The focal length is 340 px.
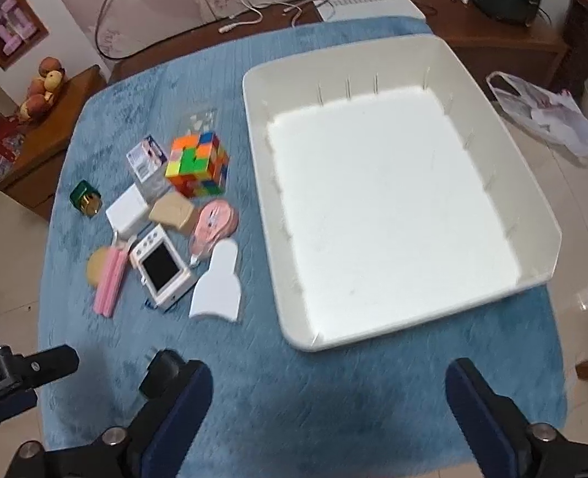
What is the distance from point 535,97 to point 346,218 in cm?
125.6

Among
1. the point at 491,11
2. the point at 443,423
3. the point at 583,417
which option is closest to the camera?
the point at 443,423

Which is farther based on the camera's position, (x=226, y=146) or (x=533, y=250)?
(x=226, y=146)

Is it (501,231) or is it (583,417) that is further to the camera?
(583,417)

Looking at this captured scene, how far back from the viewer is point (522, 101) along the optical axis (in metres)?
1.058

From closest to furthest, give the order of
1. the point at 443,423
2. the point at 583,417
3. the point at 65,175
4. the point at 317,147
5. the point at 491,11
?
the point at 443,423 → the point at 317,147 → the point at 65,175 → the point at 583,417 → the point at 491,11

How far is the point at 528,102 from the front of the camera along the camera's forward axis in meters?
1.051

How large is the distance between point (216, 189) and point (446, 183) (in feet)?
0.859

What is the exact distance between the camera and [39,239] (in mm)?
1350

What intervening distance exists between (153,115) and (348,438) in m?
0.520

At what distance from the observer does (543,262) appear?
9.74 inches

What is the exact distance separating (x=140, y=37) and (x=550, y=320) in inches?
59.68

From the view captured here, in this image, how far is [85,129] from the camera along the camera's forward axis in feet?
1.728

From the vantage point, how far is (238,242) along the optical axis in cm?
36.7

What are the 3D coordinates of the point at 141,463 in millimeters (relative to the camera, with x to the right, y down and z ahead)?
(-38, 52, 62)

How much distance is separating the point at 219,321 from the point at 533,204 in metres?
0.324

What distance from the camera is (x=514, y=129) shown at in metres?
1.113

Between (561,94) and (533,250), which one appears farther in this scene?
(561,94)

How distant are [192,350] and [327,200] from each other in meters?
0.214

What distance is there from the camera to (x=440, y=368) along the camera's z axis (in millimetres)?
276

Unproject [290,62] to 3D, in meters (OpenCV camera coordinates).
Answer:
(-0.009, -0.210, 0.363)

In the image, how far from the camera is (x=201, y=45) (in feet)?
3.518

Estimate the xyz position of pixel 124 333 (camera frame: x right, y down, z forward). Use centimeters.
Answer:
(-20.2, 10.5, 35.2)
